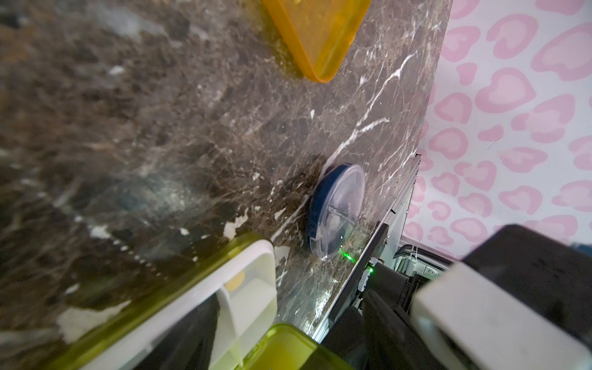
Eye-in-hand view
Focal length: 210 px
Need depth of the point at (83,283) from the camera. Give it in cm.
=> 6.2
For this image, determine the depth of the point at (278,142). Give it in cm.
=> 11.0
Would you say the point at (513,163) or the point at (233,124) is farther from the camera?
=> point at (513,163)
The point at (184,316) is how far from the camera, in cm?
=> 7.6
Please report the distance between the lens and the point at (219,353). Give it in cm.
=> 9.7
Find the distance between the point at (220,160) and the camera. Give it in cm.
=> 8.6
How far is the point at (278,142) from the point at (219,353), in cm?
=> 9.9
